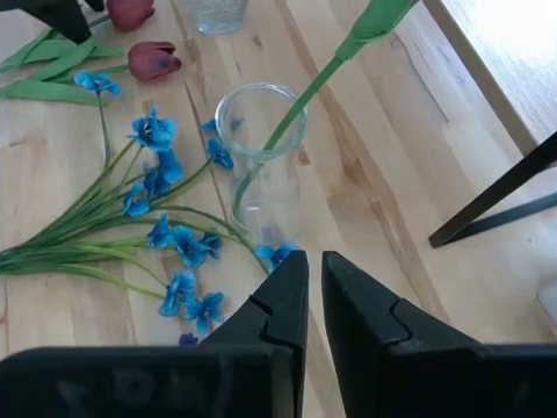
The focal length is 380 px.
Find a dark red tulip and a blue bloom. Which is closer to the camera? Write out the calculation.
Dark red tulip: pixel (153, 62), depth ≈ 34.5 cm
Blue bloom: pixel (202, 309), depth ≈ 27.1 cm
Depths: 27.1 < 34.5
Answer: blue bloom
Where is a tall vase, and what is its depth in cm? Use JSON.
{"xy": [251, 109], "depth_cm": 20.5}
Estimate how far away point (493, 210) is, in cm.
33.0
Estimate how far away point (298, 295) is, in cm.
7.6
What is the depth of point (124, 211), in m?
0.30
